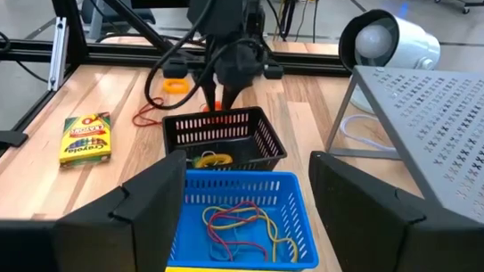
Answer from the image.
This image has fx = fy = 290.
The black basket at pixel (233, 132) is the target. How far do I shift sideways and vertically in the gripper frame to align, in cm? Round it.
1 centimeter to the right, 14 centimeters down
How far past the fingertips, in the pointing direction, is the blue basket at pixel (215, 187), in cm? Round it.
20 centimeters
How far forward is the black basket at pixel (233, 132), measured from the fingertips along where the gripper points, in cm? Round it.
32 centimeters
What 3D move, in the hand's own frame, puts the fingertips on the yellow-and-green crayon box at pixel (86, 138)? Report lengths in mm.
219 millimeters to the left, 141 millimeters down, 309 millimeters forward
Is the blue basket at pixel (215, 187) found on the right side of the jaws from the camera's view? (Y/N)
N
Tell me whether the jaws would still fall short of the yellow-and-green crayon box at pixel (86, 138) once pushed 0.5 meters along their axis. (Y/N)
N
